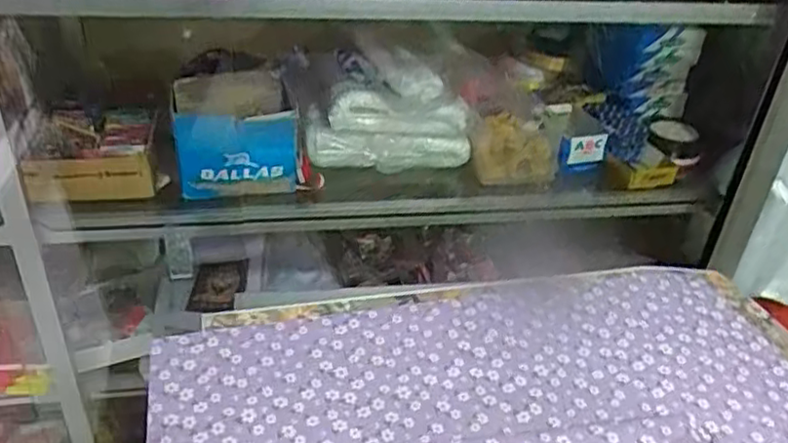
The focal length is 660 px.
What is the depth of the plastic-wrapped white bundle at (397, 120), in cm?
71.3
